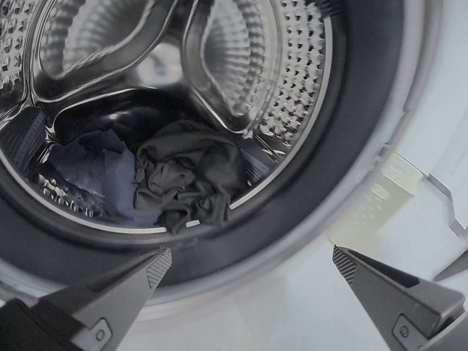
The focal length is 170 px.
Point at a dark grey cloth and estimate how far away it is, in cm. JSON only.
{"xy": [189, 168], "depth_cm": 23.2}
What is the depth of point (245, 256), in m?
0.17
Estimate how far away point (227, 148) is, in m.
0.24
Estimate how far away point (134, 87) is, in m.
0.25
